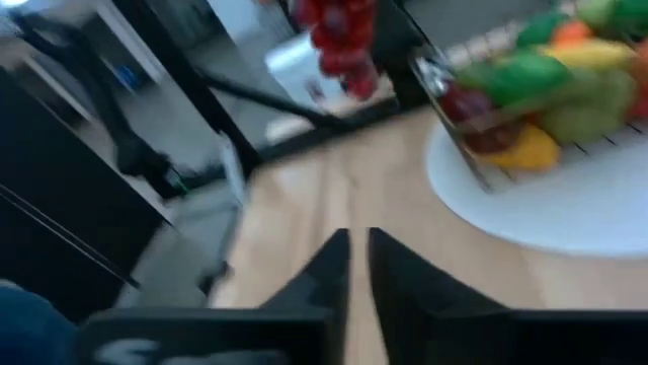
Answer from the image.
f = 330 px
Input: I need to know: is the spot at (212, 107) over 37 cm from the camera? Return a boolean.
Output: true
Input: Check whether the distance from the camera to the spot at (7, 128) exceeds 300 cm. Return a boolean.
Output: false
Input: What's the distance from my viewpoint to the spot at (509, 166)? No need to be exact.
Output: 39 cm
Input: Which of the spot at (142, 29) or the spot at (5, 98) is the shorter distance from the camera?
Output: the spot at (142, 29)
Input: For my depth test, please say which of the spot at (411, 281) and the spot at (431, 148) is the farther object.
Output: the spot at (431, 148)
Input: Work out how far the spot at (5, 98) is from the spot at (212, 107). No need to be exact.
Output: 193 cm
